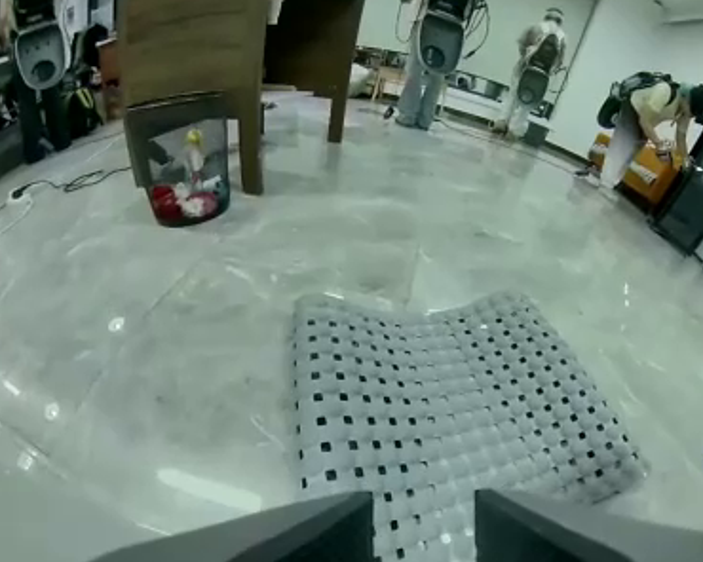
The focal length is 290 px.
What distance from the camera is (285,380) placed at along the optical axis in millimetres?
349

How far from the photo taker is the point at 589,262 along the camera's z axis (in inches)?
28.32

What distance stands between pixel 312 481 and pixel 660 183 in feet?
10.551

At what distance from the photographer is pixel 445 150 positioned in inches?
62.57

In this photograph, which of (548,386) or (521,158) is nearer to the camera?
(548,386)

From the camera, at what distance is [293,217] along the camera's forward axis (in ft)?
2.308

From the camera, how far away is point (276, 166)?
1.021 m

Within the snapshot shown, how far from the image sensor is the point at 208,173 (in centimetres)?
65.7

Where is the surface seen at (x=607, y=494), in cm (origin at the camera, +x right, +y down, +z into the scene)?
(30.1, 24.8, 19.1)

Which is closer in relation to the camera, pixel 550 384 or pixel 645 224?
pixel 550 384

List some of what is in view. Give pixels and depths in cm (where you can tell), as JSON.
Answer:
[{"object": "wooden desk", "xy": [213, 25]}, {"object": "mat", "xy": [439, 405], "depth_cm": 32.0}]

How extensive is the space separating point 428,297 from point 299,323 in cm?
24.5

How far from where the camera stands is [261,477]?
0.251 metres

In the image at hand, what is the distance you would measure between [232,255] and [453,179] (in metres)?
0.924

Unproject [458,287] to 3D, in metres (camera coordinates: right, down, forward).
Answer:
(0.206, 0.008, 0.530)

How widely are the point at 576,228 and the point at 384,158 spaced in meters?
0.854

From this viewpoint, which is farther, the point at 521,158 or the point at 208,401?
the point at 521,158

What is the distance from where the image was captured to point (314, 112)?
218.5 centimetres
